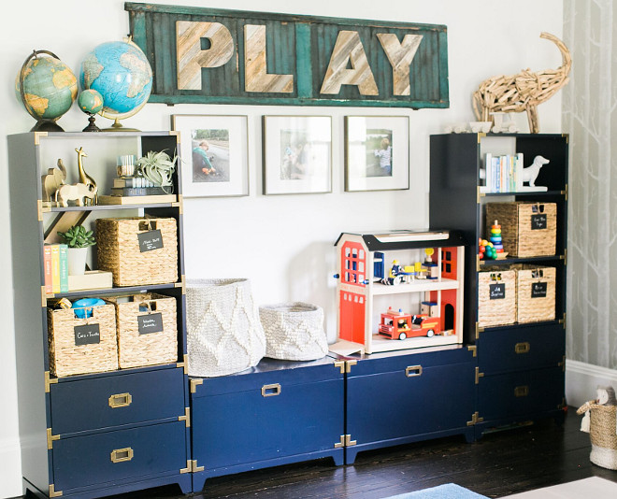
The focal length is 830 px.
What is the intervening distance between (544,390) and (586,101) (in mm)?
1599

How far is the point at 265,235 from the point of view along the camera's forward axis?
402 centimetres

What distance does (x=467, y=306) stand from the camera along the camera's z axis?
4.22 metres

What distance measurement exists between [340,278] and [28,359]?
1.52 m

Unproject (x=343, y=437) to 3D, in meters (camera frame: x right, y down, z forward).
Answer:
(0.16, 0.87, 3.84)

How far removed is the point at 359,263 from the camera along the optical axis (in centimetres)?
400

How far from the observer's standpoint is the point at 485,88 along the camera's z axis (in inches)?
172

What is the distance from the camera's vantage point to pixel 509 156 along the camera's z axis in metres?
4.26

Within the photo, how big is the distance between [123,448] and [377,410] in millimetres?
1200

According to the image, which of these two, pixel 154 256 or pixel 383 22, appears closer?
pixel 154 256

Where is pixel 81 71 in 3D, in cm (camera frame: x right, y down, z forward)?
(-92, -72, 339)

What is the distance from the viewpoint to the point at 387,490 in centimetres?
353

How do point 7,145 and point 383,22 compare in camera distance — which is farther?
point 383,22

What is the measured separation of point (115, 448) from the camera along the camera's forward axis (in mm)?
3354

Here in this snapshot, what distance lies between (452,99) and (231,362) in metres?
1.88

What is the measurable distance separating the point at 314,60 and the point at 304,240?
2.88 ft

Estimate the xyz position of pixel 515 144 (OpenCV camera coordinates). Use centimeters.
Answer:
(115, -58, 462)

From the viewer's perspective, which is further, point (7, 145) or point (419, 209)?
point (419, 209)

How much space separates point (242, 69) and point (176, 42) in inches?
13.2

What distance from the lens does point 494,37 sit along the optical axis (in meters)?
4.50

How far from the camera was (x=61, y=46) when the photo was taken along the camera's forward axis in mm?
3506
